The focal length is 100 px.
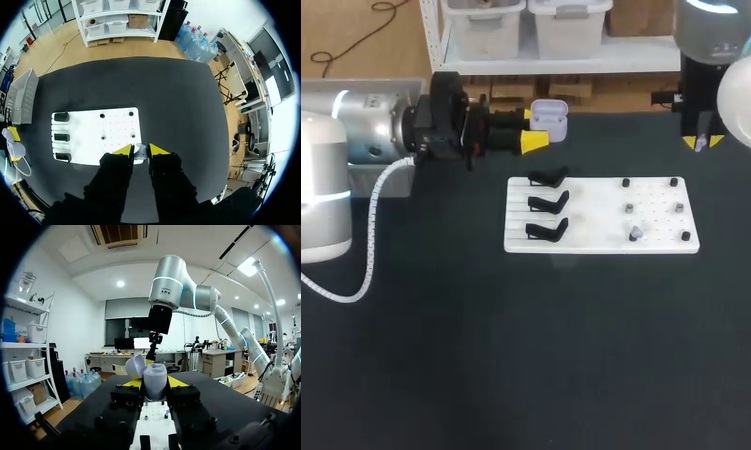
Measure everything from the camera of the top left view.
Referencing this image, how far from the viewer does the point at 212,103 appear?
0.337 m

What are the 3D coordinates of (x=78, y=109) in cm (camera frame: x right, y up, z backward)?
(-20.1, 0.1, -25.8)

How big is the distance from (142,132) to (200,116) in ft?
0.687

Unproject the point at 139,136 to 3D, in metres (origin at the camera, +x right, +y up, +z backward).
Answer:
(-0.013, -0.073, -0.259)

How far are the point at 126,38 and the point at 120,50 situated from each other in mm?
337

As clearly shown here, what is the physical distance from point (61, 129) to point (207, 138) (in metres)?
0.490

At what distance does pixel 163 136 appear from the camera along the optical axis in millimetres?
276

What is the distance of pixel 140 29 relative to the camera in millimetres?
1207

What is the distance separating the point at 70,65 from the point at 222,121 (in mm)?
1778

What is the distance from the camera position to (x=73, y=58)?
1.113 metres

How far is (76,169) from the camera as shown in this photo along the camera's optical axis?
0.684 ft

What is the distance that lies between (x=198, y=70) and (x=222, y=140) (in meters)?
0.319

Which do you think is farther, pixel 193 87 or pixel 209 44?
pixel 209 44

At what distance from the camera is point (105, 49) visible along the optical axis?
1.212 m

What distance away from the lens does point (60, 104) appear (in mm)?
249

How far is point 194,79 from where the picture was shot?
34.9cm

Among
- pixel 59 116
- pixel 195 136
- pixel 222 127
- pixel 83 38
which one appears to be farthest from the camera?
pixel 83 38

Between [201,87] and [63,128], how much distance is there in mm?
514

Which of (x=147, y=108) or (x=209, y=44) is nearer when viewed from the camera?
(x=147, y=108)

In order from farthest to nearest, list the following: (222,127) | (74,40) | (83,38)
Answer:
1. (74,40)
2. (83,38)
3. (222,127)

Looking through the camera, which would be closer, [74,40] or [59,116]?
[59,116]

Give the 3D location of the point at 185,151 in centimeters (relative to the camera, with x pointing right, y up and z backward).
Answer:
(13.1, -13.4, -27.3)

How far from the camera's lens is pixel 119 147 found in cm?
24.4
